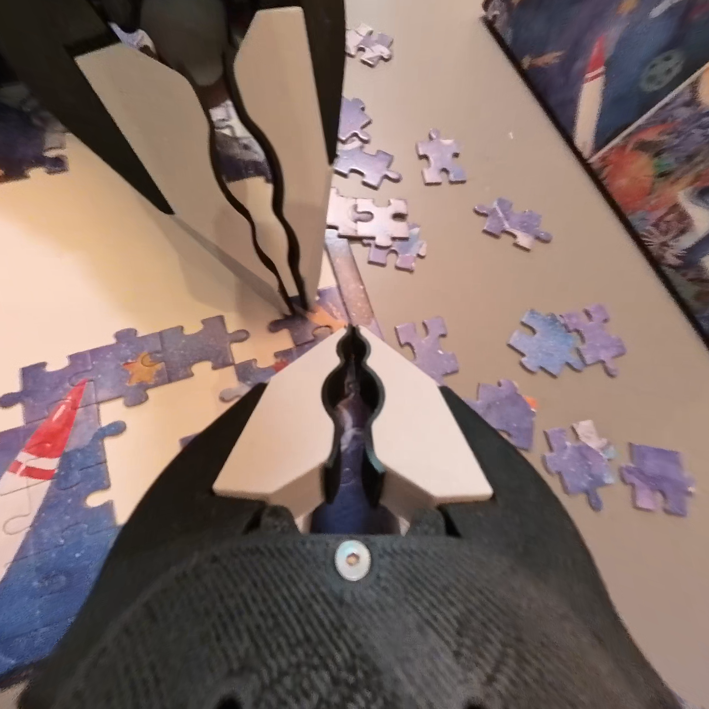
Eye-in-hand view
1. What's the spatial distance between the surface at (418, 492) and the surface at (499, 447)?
2.5 cm.
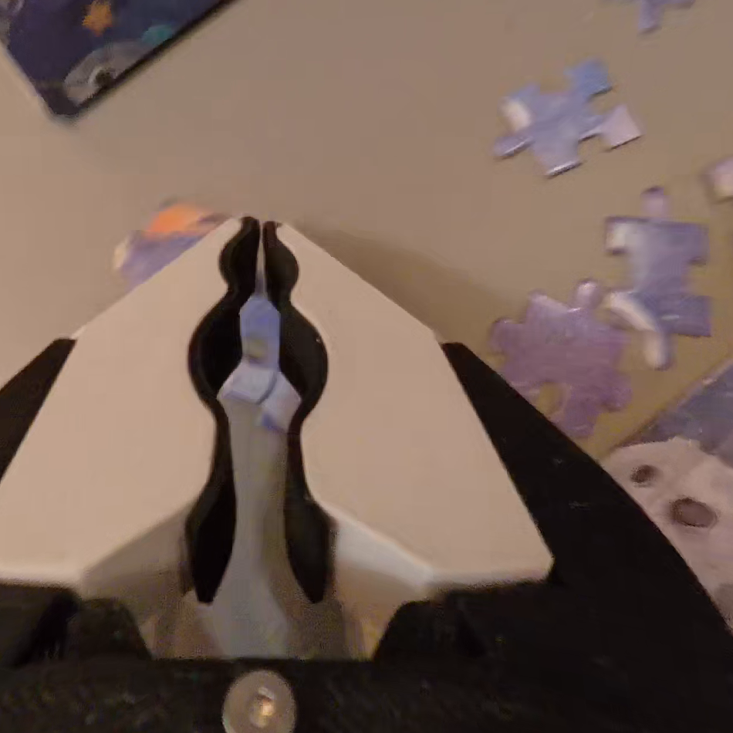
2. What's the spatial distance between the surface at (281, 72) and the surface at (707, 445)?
15.2 cm.
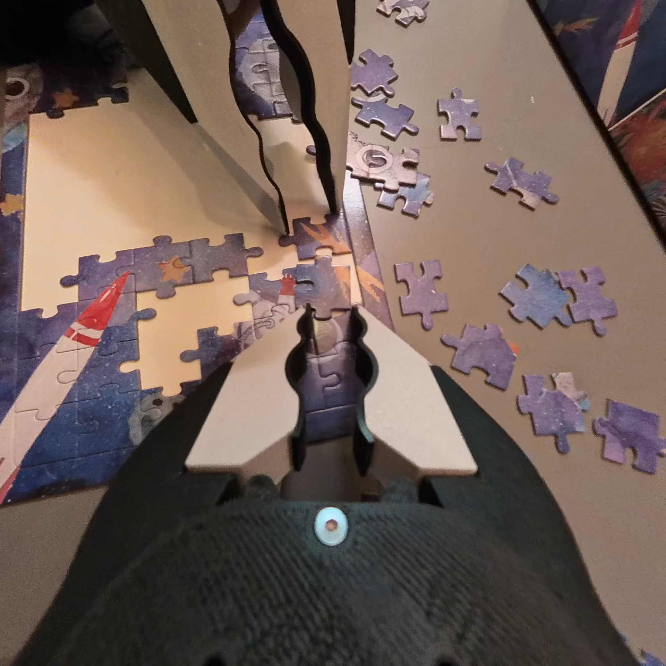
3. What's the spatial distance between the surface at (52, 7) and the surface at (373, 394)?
32.0 cm.
